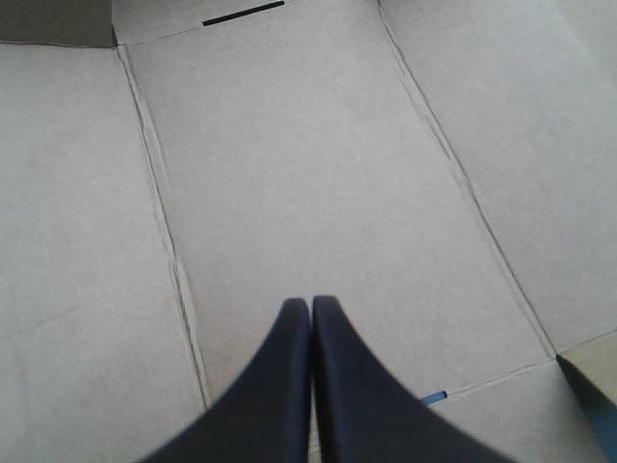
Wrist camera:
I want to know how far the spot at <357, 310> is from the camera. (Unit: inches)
10.3 in
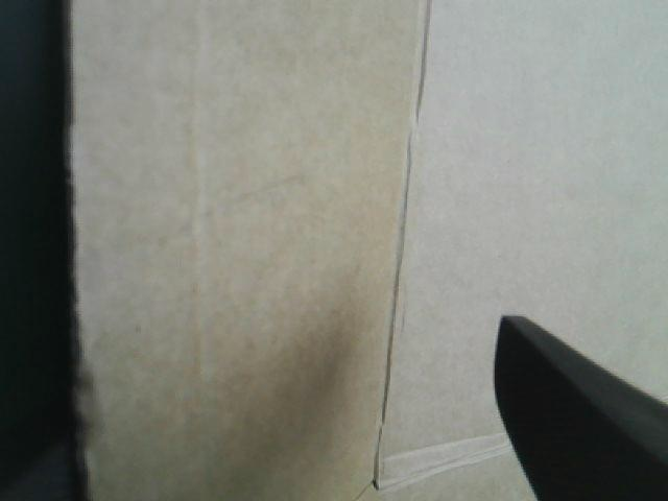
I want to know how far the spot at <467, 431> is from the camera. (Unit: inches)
7.2 in
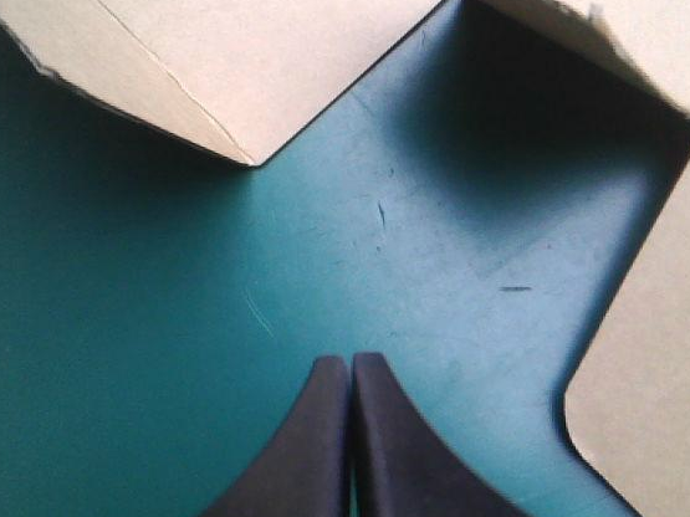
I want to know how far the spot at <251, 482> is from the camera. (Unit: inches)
3.0 in
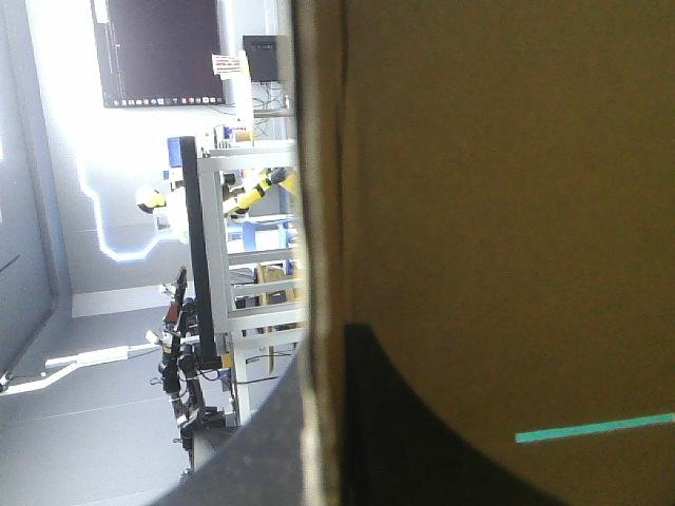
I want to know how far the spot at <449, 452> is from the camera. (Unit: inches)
2.7 in
